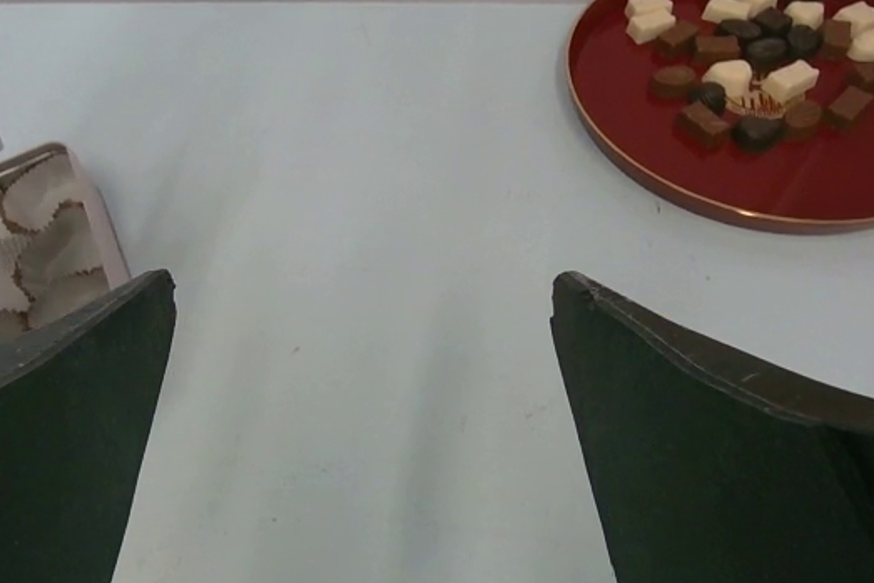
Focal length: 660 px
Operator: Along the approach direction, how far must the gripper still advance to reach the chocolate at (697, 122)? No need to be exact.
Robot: The chocolate at (697, 122) is 28 centimetres ahead.
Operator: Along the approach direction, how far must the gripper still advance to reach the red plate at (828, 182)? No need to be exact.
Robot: The red plate at (828, 182) is 22 centimetres ahead.
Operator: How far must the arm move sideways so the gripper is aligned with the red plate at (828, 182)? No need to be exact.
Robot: Estimate: 33 centimetres right.
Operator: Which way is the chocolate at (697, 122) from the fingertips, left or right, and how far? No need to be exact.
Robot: Maybe 25 centimetres right.
